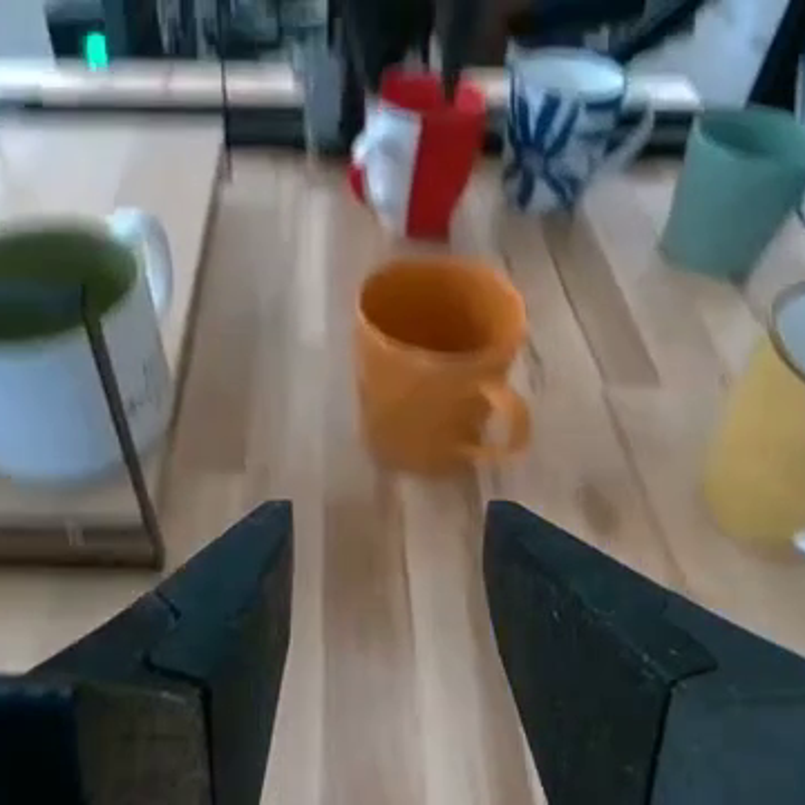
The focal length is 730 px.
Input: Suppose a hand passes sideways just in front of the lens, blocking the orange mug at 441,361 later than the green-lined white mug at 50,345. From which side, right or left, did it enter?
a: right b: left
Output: b
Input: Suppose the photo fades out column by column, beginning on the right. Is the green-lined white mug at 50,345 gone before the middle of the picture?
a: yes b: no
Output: b
